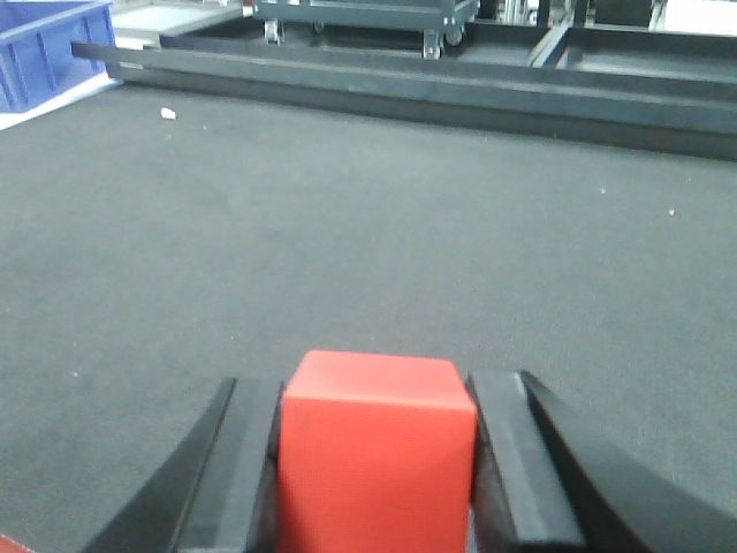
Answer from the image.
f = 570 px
### I want to know how far the black metal rail near x=461, y=93 is from the camera.
A: 178 centimetres
B: 100 centimetres
B

### How far is the dark grey woven mat near x=347, y=230 from me, looking through this camera?
A: 126 centimetres
B: 74 centimetres
B

### What depth would a depth sensor at the camera report for the blue crate near x=46, y=47?
A: 214 centimetres
B: 132 centimetres
C: 81 centimetres
D: 50 centimetres
B

### Range to the small white scrap near x=168, y=113?
A: 13 centimetres
B: 113 centimetres
C: 26 centimetres
D: 55 centimetres
B

### Can you measure the surface at x=362, y=84 to the magnetic block near x=379, y=462?
A: 243 centimetres
B: 158 centimetres
C: 373 centimetres
D: 103 centimetres
D

### Compute the depth of the surface at x=129, y=107 in camera coordinates.
A: 1072 centimetres
B: 116 centimetres
C: 511 centimetres
D: 244 centimetres
B

### At what distance from the camera does the magnetic block near x=379, y=462 appear?
A: 10 centimetres
B: 15 centimetres
A

### Camera distance of the surface at x=212, y=368?
A: 53 centimetres
B: 31 centimetres
A

